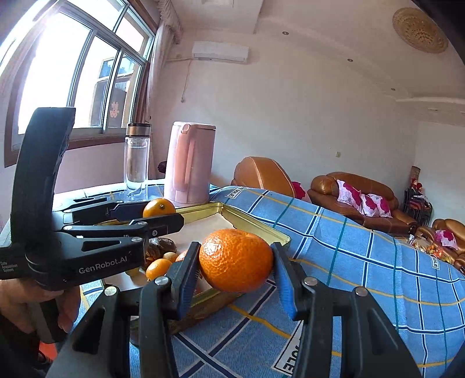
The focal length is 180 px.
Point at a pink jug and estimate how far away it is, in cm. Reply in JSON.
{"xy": [189, 160], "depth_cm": 41.1}
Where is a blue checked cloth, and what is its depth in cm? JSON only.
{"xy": [243, 340], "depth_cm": 15.0}
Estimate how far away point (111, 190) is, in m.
0.426
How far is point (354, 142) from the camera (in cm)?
243.5
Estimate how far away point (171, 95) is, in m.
2.161
